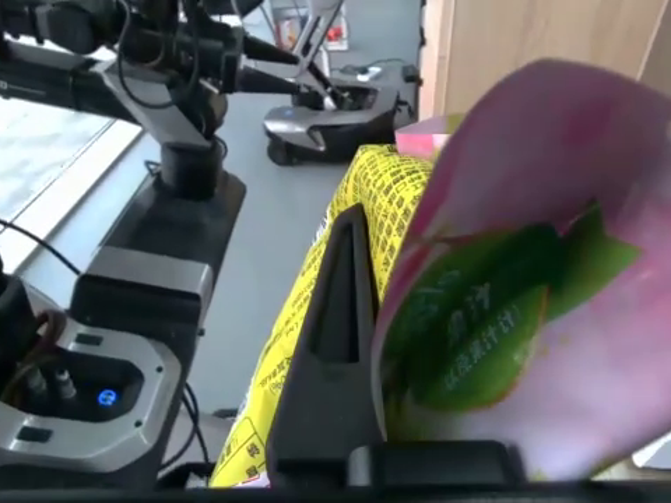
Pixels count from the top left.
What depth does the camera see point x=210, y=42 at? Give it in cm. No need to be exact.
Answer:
51 centimeters.
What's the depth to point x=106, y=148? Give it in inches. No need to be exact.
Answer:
94 inches.
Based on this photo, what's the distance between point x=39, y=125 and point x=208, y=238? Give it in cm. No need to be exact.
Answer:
261 centimeters.
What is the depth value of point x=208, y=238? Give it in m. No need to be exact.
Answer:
0.59 meters.
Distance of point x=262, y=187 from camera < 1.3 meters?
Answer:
No.
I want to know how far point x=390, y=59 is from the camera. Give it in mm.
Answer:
2822 millimeters.
